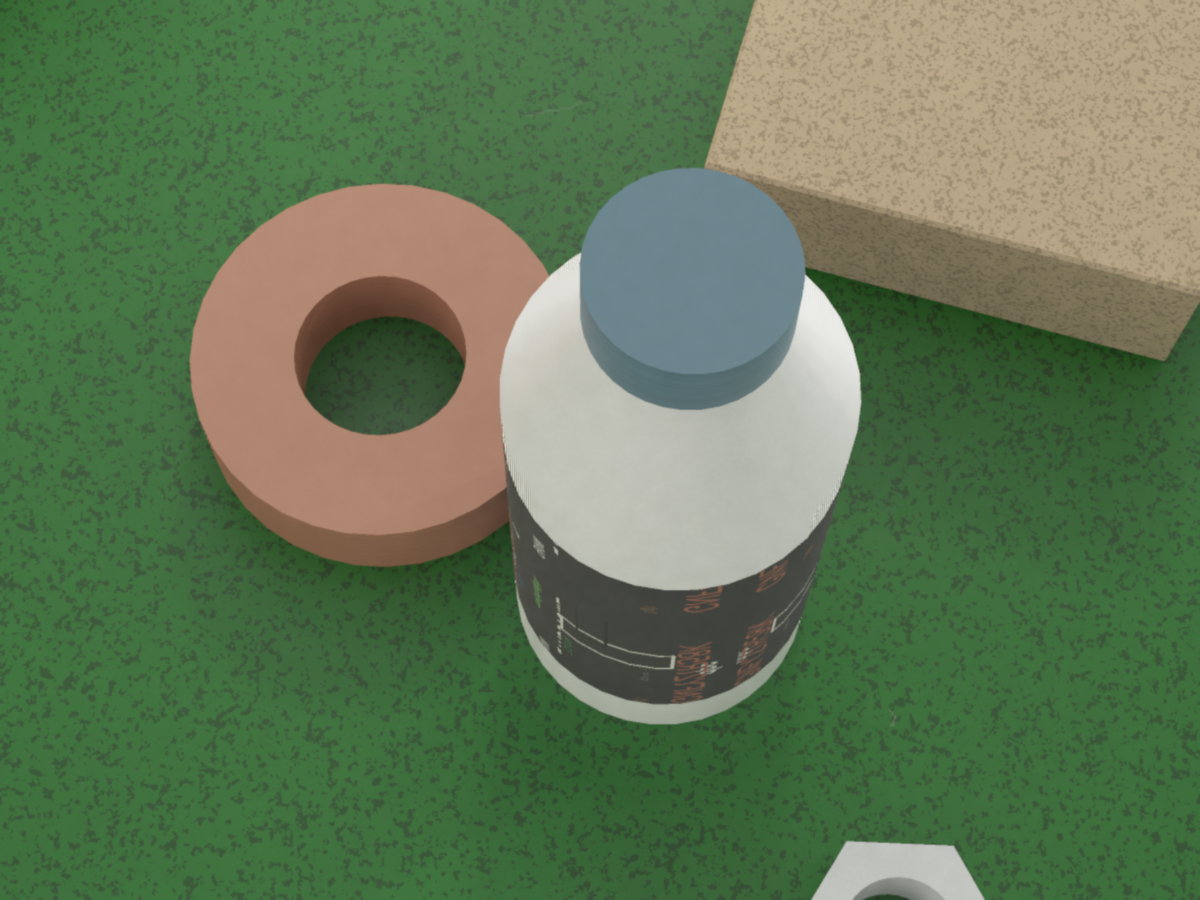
Given point <751, 849> and the bottle at <674, 448>, return the one farther from the camera.
=> Point <751, 849>.
How far would I have to move to get from point <139, 145> to point <1011, 38> in a straight line? (Unit: centimeters)
=> 17.3 cm.
What is the Euclidean distance between the bottle at <674, 448> and point <971, 5>? (Unit: centimeters)
=> 16.1 cm.
Point <434, 449> — depth? (Unit: centimeters)
=> 44.3 cm.
How far does the camera sit from point <971, 5>? (Unit: centimeters)
=> 46.0 cm.
Say the depth of point <488, 370>. (Unit: centimeters)
=> 44.8 cm.
